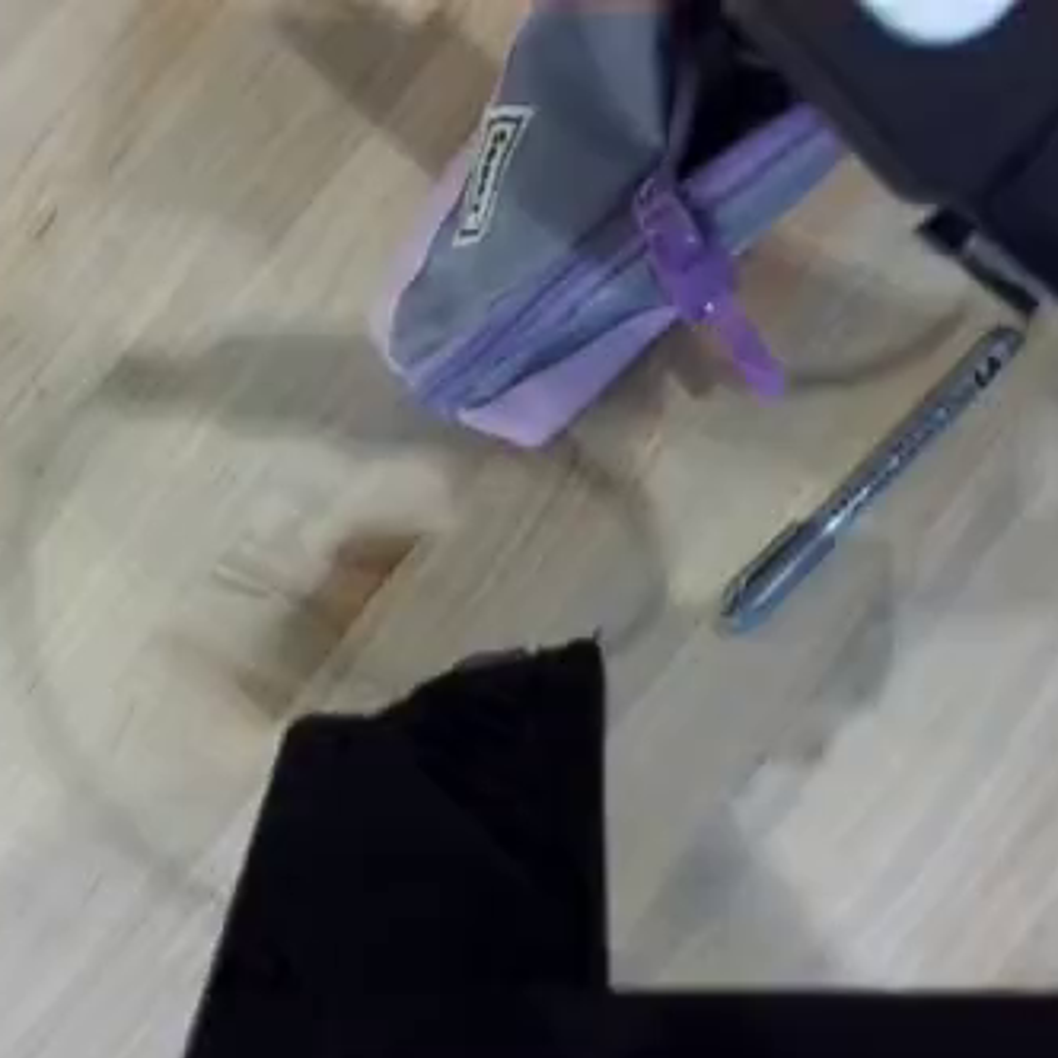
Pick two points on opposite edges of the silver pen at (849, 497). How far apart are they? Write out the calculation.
True size ≈ 14.6 cm
Edge pixels: (724, 623), (1022, 325)
Apparent size = √((1022 - 724)² + (623 - 325)²) = 421 px
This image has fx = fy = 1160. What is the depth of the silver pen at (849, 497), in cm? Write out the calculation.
Depth = focal length × true size / apparent size = 1160 × 14.6 / 421 = 40.2 cm
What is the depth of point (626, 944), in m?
0.400
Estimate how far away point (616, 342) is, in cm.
34.9
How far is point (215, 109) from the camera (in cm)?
35.7
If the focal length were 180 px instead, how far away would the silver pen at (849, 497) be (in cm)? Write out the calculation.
Depth = focal length × true size / apparent size = 180 × 14.6 / 421 = 6.2 cm
